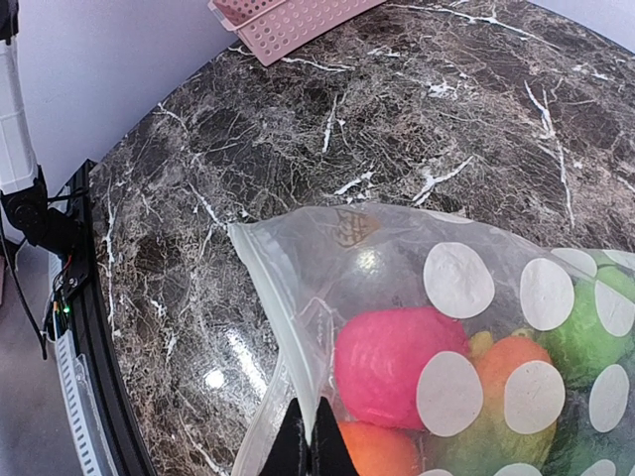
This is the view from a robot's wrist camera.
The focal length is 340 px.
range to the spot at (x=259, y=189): 34.6 centimeters
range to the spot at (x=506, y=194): 24.4 centimeters
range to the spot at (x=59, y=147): 52.9 centimeters
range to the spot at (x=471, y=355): 15.2 centimeters
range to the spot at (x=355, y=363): 16.0 centimeters
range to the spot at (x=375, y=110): 33.4 centimeters
